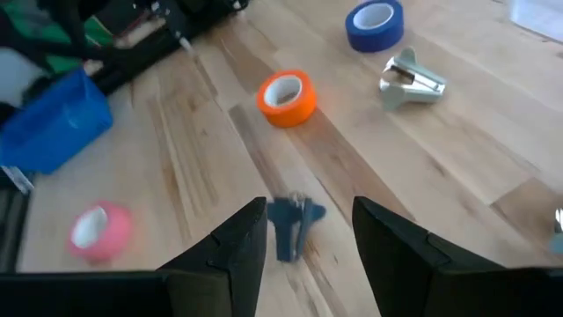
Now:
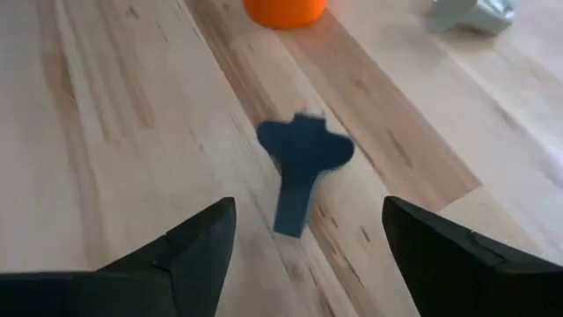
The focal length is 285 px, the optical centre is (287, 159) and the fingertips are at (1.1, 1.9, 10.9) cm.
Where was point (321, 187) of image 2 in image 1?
[310, 232]
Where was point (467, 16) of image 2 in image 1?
[405, 97]
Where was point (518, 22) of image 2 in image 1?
[454, 89]
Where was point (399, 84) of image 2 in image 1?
[362, 154]
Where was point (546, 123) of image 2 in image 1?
[468, 168]
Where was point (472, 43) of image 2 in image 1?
[419, 112]
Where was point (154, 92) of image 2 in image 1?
[217, 182]
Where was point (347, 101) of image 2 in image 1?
[327, 171]
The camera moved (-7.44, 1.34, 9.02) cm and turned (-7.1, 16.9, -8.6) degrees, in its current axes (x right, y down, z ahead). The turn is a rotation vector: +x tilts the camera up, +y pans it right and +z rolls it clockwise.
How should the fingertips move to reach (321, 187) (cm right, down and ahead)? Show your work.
Match in image 1: (310, 232)
Lens distortion: small
Corrected for the turn = (310, 232) rotated by (7.1, -16.9, 8.6) degrees = (217, 193)
Shift in x = 217 - 321 = -104 px
Pixels from centre = 217 - 287 = -70 px
Depth = (focal length * move right - pixels from centre * move ahead) / shift = (285 * (-7.44) - (-70) * 9.02) / (-104) = (-2120.4 - (-631.4)) / (-104) = -1489 / (-104) = 14.3 cm
Right of the camera = (x - centre x) * depth / focal length = (321 - 287) * 14.3 / 285 = 1.7 cm
Down from the camera = (y - centre y) * depth / focal length = (187 - 159) * 14.3 / 285 = 1.4 cm
From the fingertips = (right, down, depth) - fingertips = (1.7, 1.4, 14.3) - (1.1, 1.9, 10.9) = (0.6, -0.5, 3.4) cm
Between the fingers? no
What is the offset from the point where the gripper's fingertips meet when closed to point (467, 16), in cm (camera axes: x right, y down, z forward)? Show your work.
Match in image 1: (405, 97)
Lens distortion: small
Corrected for the turn = (405, 97) rotated by (7.1, -16.9, 8.6) degrees = (327, 77)
Shift in x = 327 - 467 = -140 px
Pixels from centre = 327 - 287 = 40 px
Depth = (focal length * move right - pixels from centre * move ahead) / shift = (285 * (-7.44) - 40 * 9.02) / (-140) = (-2120.4 - 360.8) / (-140) = -2481.2 / (-140) = 17.7 cm
Right of the camera: about 11.3 cm
Down from the camera: about -9.0 cm
From the fingertips = (right, down, depth) - fingertips = (11.3, -9.0, 17.7) - (1.1, 1.9, 10.9) = (10.2, -10.9, 6.8) cm
Between the fingers? no
